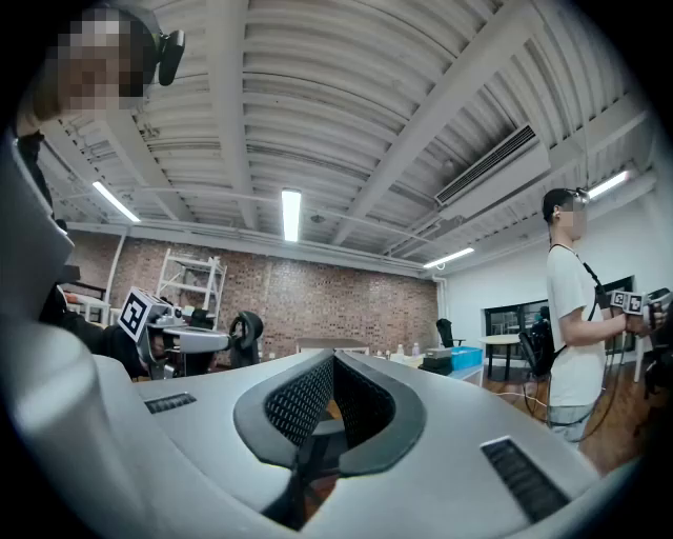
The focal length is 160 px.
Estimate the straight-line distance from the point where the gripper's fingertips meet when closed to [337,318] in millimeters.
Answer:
4359

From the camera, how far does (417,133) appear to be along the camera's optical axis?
4.256ft

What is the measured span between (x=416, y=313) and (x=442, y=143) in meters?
4.982

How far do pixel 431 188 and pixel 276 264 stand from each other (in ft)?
13.080

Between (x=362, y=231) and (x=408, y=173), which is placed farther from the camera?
(x=362, y=231)

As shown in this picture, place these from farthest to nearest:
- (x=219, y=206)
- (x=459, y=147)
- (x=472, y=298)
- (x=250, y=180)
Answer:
1. (x=472, y=298)
2. (x=219, y=206)
3. (x=250, y=180)
4. (x=459, y=147)

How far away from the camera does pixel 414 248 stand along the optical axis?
4314 millimetres

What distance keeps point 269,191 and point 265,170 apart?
498 mm

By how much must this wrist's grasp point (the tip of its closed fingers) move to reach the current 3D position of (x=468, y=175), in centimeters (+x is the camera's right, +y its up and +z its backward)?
(192.0, 139.8, -158.9)

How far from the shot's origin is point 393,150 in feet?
5.494

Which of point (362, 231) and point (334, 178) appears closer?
point (334, 178)

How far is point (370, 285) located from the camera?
4784mm

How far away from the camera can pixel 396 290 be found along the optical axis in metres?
5.047

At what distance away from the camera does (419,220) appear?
3.396m

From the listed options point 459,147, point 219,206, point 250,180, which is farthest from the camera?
point 219,206

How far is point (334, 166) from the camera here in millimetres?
2254

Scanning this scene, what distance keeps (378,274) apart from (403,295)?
118.8 centimetres

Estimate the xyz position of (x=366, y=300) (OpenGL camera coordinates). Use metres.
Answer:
(0.913, -0.960, -4.634)

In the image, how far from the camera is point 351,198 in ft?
9.508

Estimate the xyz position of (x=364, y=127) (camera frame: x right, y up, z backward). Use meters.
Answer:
(0.353, 1.746, -1.575)

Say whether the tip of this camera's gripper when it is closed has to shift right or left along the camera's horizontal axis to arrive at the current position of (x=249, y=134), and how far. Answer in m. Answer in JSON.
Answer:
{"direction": "left", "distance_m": 1.189}

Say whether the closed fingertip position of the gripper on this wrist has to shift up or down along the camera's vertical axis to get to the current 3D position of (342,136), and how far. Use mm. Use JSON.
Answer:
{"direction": "up", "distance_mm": 1813}

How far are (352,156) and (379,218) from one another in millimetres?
1701

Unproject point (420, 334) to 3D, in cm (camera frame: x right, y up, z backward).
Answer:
(295.5, -231.1, -495.9)

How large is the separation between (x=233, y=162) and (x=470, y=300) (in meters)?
6.956

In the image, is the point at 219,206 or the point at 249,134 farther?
the point at 219,206

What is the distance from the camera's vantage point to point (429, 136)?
4.242ft
